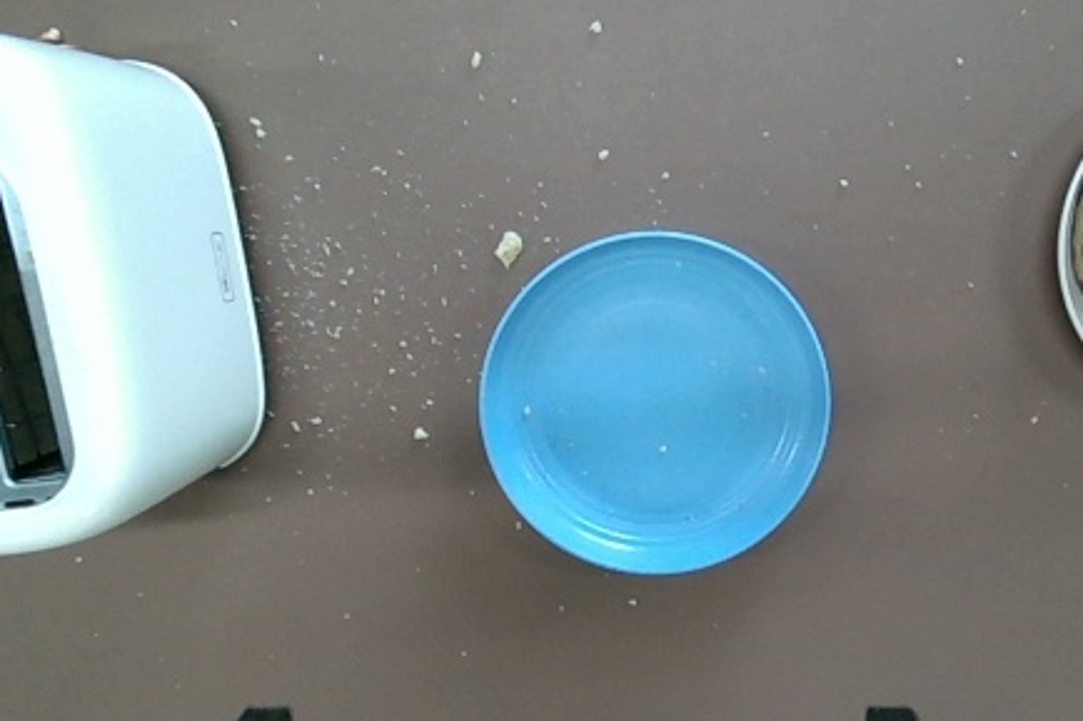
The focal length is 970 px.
the blue plate width across - 20.0 cm
closer one (the blue plate, the white toaster) - the white toaster
